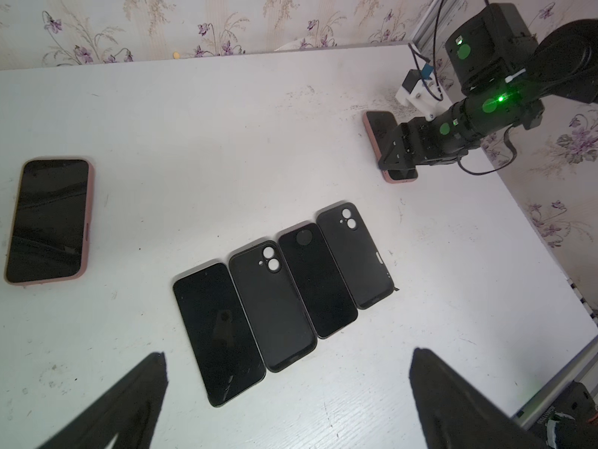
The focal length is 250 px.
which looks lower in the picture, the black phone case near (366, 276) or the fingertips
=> the fingertips
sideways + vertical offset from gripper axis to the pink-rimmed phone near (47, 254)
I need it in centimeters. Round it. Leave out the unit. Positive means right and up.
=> (-28, -8)
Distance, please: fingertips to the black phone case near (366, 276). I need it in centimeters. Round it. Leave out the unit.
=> 32
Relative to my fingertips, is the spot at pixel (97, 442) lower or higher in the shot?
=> lower
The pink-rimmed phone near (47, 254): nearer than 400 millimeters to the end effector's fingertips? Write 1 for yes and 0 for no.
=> 1
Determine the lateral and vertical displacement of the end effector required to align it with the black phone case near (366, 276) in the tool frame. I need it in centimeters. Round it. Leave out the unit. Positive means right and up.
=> (12, -16)
